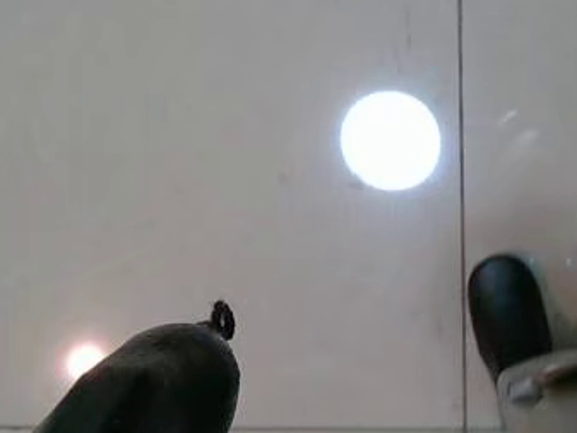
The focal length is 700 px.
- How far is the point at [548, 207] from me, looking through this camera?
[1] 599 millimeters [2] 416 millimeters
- [1]
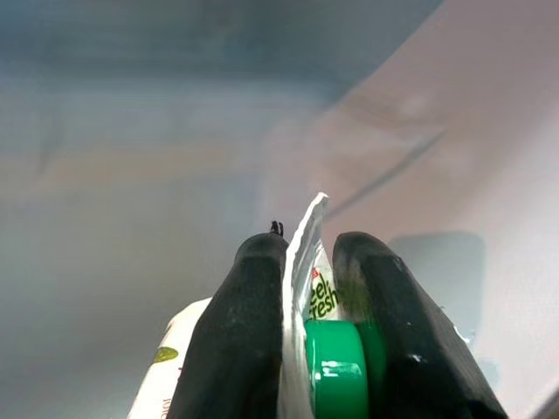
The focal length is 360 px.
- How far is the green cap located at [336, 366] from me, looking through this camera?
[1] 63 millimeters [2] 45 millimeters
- [1]
